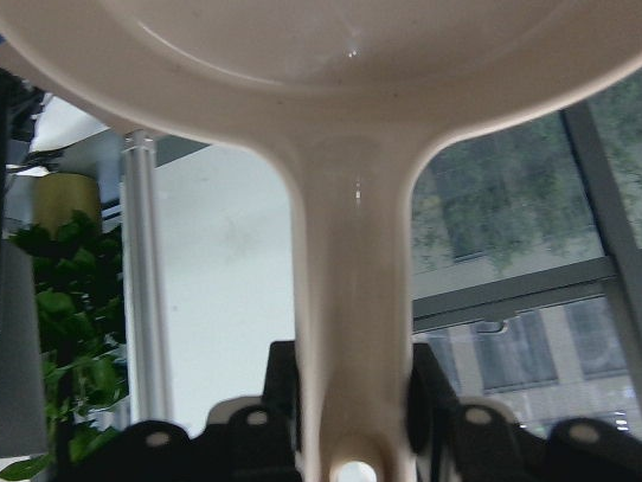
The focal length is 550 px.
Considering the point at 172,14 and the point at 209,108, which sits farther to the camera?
the point at 172,14

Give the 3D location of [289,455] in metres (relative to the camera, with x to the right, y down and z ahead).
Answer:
(-0.005, 0.035, 0.090)

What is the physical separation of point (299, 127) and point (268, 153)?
0.039ft

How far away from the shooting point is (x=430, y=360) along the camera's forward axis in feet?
0.443

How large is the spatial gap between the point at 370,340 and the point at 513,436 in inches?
1.67

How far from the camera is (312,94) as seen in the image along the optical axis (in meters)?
0.167

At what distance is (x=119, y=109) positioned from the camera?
134 millimetres

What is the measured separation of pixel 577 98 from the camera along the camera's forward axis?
132mm

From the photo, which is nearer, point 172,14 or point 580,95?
point 580,95

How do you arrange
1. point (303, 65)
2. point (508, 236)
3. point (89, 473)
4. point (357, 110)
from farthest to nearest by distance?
point (508, 236), point (303, 65), point (357, 110), point (89, 473)

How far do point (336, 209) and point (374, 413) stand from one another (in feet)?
0.165

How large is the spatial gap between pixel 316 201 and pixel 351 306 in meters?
0.027

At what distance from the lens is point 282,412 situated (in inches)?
4.11

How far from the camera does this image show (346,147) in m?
0.136

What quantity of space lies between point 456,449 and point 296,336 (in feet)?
0.179

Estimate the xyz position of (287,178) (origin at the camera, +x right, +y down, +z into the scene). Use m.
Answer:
(-0.008, -0.016, 0.137)

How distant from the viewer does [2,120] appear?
670mm

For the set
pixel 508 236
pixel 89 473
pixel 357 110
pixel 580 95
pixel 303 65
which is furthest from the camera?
pixel 508 236

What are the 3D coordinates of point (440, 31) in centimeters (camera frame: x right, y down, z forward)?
(3.7, -6.5, 17.1)

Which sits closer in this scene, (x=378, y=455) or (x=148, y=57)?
(x=378, y=455)

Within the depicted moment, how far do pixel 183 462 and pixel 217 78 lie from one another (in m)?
0.115

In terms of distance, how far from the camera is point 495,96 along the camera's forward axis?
0.146 metres

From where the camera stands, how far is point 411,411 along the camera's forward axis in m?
0.132
